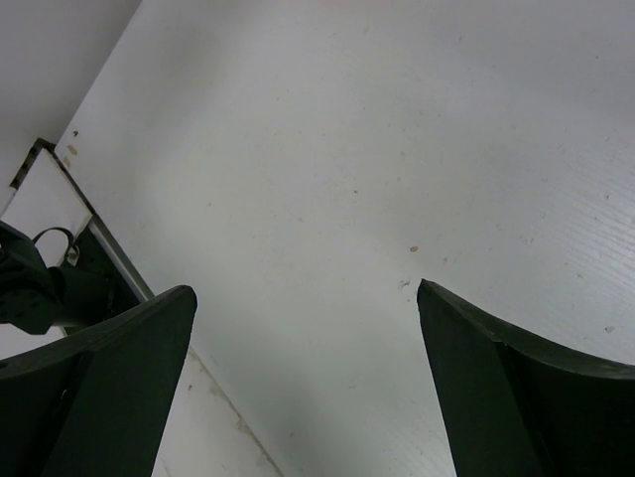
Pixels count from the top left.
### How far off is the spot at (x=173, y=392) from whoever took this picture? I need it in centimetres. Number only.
12.7

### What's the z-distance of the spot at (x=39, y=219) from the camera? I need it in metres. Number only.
0.556

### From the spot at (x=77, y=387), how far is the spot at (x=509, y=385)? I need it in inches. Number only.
3.4

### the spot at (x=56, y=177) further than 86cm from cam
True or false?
False.

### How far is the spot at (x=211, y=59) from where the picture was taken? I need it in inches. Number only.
17.6

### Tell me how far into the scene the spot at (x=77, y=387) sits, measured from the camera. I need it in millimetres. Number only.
78

